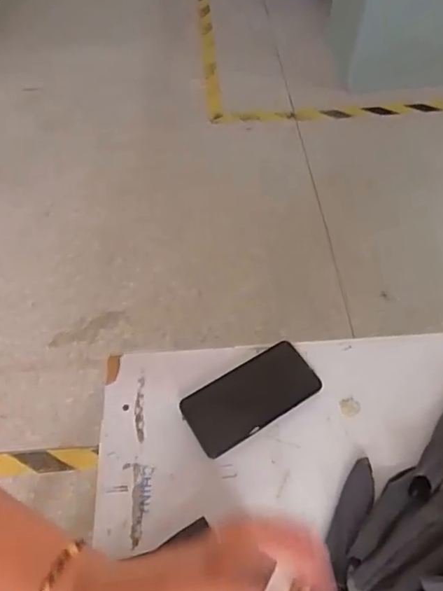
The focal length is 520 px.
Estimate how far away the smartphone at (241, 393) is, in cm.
63.4
